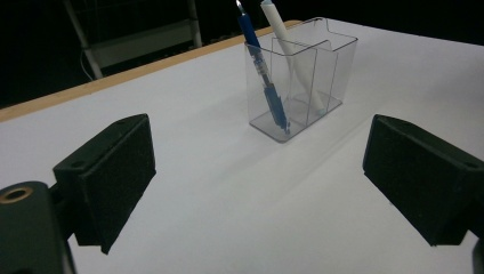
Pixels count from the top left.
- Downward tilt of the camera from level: 39°
